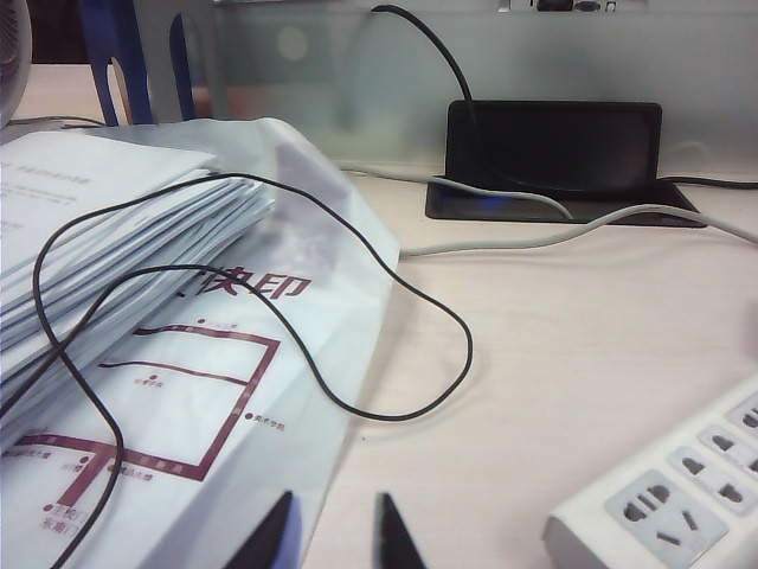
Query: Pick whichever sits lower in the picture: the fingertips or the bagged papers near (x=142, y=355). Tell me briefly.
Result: The fingertips are lower in the picture.
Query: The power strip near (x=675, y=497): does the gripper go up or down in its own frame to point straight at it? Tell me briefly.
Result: Move the gripper down.
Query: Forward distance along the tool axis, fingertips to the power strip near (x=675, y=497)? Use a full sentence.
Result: Only counting the approach direction, the power strip near (x=675, y=497) is forward of the fingertip plane by 0.087 metres.
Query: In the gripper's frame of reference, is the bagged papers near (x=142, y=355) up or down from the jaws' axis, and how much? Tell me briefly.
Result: Move the gripper 0.104 metres down.
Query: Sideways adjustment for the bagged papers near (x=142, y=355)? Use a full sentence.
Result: The lateral shift required before the jaws line up with the bagged papers near (x=142, y=355) is 0.133 metres to the left.
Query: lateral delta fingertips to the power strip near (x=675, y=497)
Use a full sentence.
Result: The left/right gap between the gripper fingers and the power strip near (x=675, y=497) measures 0.125 metres to the right.
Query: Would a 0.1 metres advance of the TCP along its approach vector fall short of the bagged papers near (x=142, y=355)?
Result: Yes.
